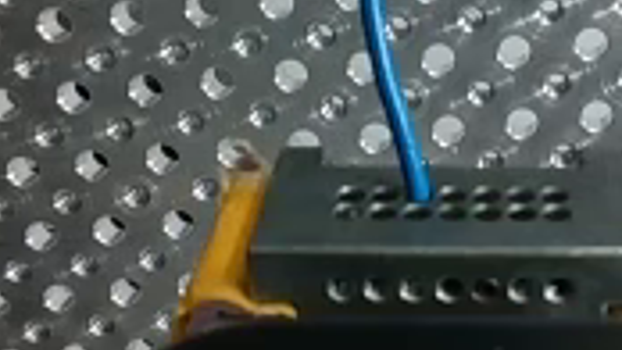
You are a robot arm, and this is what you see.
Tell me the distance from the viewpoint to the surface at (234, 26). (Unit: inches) Estimated at 11.3 inches.
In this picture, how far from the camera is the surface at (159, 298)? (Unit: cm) It's 32.3 centimetres away.
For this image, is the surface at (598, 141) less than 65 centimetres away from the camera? Yes.
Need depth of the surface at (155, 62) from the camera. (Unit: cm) Approximately 29.4 centimetres.
